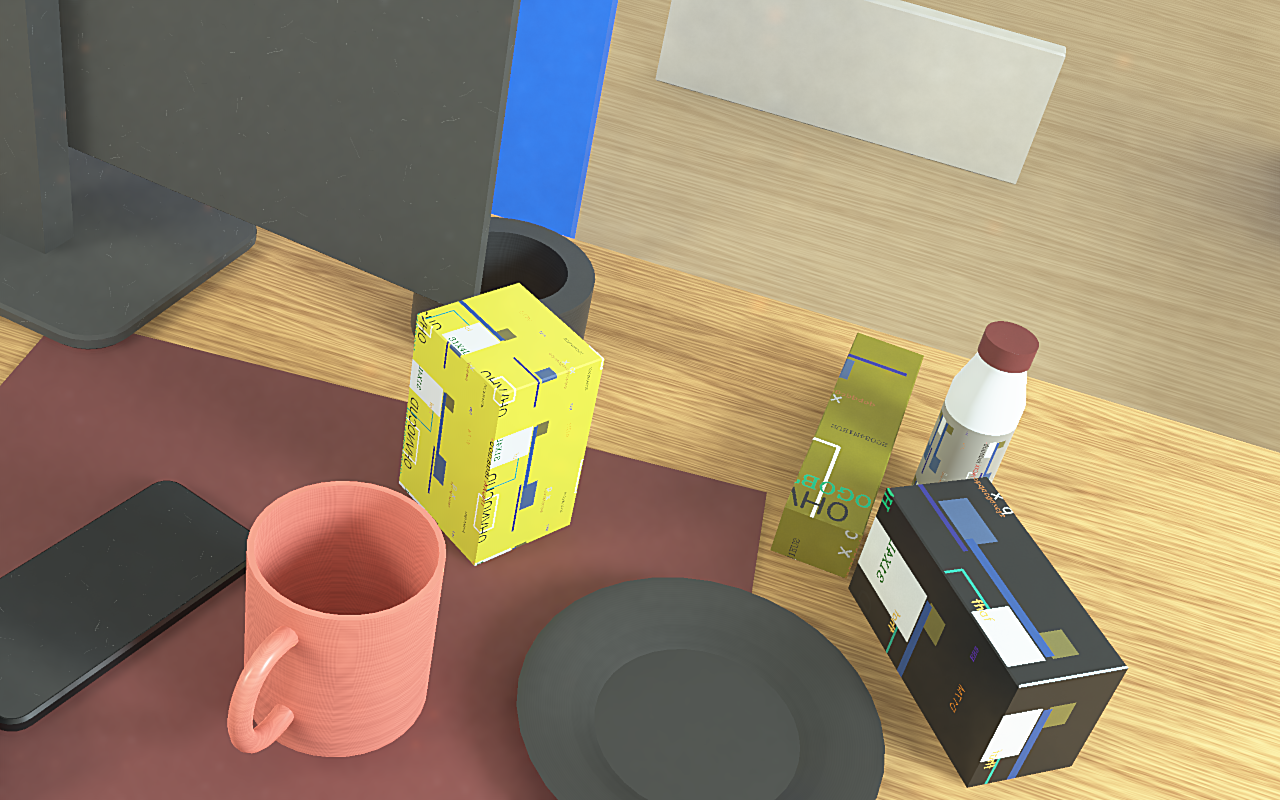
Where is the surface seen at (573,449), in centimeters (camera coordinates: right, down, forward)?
(-3.5, 2.6, 76.7)

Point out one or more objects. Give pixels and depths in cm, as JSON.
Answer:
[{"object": "mug", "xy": [333, 657], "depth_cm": 62.2}]

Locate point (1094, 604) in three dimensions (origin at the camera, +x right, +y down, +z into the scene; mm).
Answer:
(258, 116, 839)

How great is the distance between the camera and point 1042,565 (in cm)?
73.9

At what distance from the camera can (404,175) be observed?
30.91 inches

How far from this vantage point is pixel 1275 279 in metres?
2.848

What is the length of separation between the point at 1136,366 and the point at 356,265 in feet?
6.434

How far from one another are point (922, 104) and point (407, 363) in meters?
2.202

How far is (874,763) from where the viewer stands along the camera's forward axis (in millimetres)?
697

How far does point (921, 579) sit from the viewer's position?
741 millimetres

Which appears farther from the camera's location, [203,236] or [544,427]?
[203,236]

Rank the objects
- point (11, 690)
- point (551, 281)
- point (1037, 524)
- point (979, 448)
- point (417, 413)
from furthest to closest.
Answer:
point (551, 281), point (1037, 524), point (979, 448), point (417, 413), point (11, 690)

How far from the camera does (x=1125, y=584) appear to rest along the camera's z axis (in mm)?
857

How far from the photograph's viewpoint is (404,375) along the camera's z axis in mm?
886

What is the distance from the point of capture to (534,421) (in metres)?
0.729

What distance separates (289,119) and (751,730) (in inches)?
15.88

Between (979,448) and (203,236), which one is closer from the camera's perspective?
(979,448)

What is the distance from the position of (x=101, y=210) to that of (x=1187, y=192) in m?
2.616
